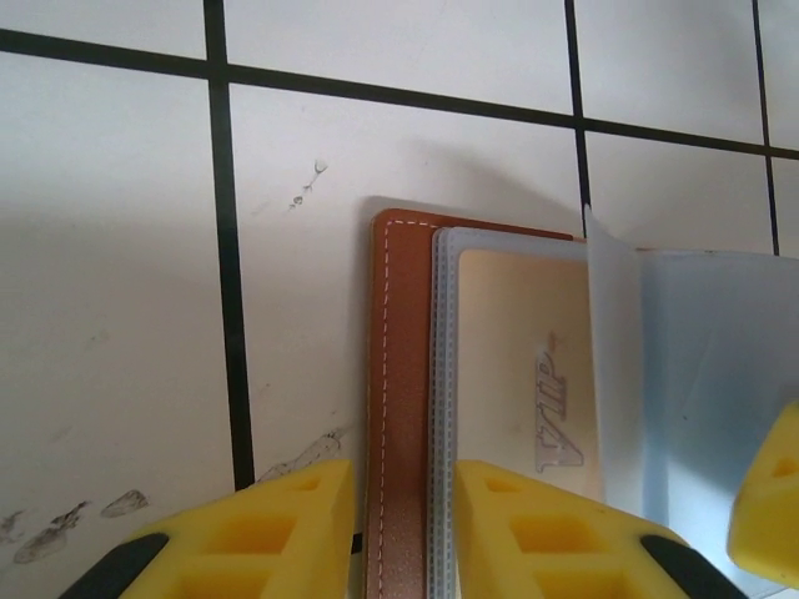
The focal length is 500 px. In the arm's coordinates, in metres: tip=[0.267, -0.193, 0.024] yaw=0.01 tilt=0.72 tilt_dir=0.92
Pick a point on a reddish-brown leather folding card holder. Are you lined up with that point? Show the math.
Reddish-brown leather folding card holder: at (402, 374)
Where the gripper would land, going straight down: (383, 471)
Error right in the image ≈ 0.004 m
Error up in the image ≈ 0.020 m
Image right, in the arm's axes = (cos(yaw), sin(yaw)) = (cos(0.01), sin(0.01)) = (1.000, 0.010)
Image up, in the arm's axes = (-sin(yaw), cos(yaw)) = (-0.010, 1.000)
Move = error right × image right + error up × image up = 0.004 × (1.000, 0.010) + 0.020 × (-0.010, 1.000) = (0.004, 0.020) m
Target = tip + move = (0.267, -0.193) + (0.004, 0.020) = (0.271, -0.173) m
Distance to move = √(0.004² + 0.020²) = 0.02040 m
Lined up (within 0.02 m)? 0.02040 ≥ 0.02, so no
